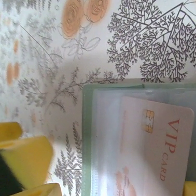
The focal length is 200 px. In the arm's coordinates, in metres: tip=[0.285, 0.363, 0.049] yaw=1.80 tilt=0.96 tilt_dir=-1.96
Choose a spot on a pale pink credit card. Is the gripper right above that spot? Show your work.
Pale pink credit card: pixel (158, 145)
Going straight down, the gripper lands at: (146, 183)
Gap right in the image: about 0.010 m
Gap up in the image: about 0.020 m
Image right, in the arm's axes = (cos(yaw), sin(yaw)) = (cos(1.80), sin(1.80)) = (-0.227, 0.974)
Image up, in the arm's axes = (-sin(yaw), cos(yaw)) = (-0.974, -0.227)
Move = gap right * image right + gap up * image up = 0.010 * (-0.227, 0.974) + 0.020 * (-0.974, -0.227) = (-0.022, 0.005) m
Goal = tip + move = (0.285, 0.363) + (-0.022, 0.005) = (0.263, 0.368) m
Length of the move = sqrt((-0.022)^2 + 0.005^2) = 0.023 m
Lined up (within 0.02 m)? 0.023 >= 0.02, so no
